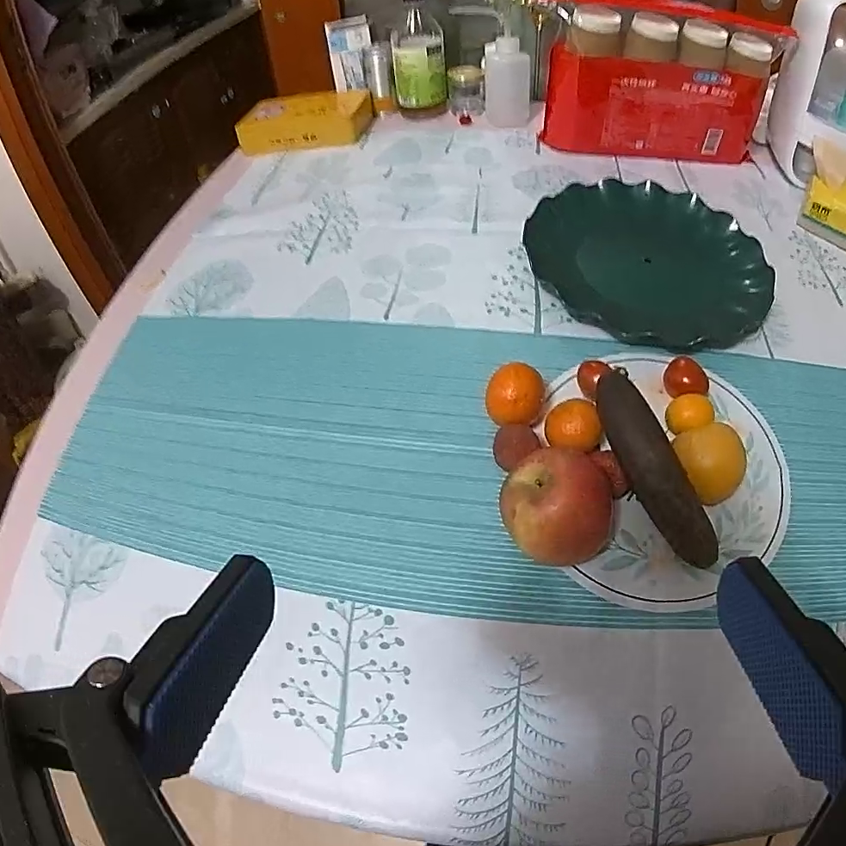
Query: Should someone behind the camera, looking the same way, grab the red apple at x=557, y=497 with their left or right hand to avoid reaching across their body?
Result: right
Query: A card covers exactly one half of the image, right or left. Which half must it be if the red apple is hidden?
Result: right
